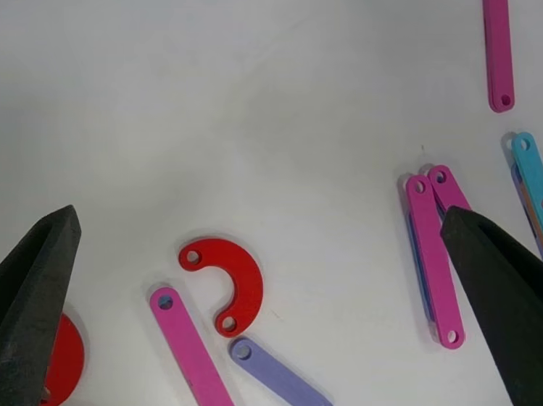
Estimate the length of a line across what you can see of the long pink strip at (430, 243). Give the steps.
True size ~ 13.0 cm
Edge pixels: (416, 176), (453, 348)
Size in the image = sqrt((453 - 416)**2 + (348 - 176)**2) = 176 px
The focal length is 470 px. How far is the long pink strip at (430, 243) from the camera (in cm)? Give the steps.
Depth = focal length * true size / size in the image = 470 * 13.0 / 176 = 34.7 cm
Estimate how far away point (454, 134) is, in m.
0.36
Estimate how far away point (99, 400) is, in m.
0.30
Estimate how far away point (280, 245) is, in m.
0.33
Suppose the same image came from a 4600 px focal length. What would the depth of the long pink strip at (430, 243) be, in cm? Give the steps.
Depth = focal length * true size / size in the image = 4600 * 13.0 / 176 = 339.8 cm
